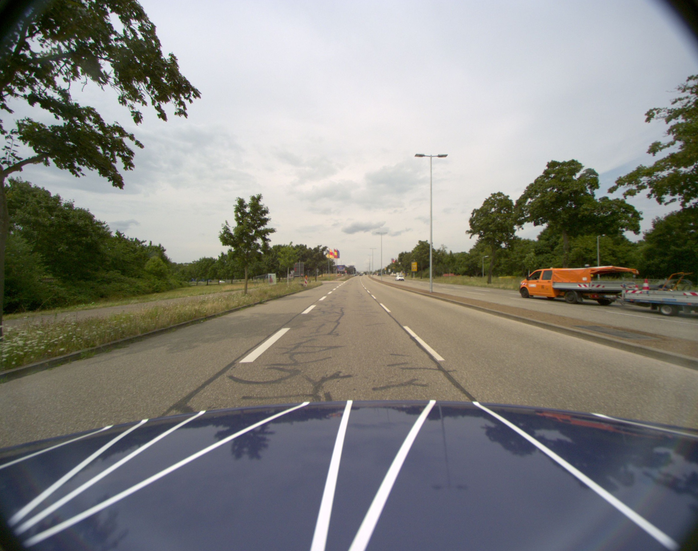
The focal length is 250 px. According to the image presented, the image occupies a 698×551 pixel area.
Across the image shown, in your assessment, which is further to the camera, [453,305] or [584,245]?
[584,245]

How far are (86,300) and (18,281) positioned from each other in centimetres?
690

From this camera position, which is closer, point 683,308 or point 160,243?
point 683,308

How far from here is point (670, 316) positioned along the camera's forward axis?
31.8ft

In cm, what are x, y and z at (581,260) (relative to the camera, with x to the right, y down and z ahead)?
(3943, -308, 4182)

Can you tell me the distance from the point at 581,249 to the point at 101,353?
54.8m

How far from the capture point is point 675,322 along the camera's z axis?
835cm

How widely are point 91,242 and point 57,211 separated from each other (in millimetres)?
3984

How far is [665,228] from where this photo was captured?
2701 centimetres

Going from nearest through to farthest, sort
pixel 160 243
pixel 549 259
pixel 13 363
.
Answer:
1. pixel 13 363
2. pixel 549 259
3. pixel 160 243

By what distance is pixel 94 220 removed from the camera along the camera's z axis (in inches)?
994

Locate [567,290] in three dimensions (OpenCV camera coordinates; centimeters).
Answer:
(1138, 66, 1283)

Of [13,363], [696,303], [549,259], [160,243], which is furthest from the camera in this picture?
[160,243]

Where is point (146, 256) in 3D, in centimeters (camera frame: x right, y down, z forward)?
(-4515, -484, 5415)

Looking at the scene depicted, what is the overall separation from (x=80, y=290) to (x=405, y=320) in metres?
31.6

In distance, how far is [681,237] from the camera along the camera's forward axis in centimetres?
2633

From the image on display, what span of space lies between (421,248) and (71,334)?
192ft

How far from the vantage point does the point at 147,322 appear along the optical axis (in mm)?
7719

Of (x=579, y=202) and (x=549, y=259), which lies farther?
(x=549, y=259)

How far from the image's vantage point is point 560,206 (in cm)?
2062

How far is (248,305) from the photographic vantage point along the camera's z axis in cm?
1386

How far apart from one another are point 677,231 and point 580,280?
1098 inches

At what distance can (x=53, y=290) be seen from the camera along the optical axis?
1952cm
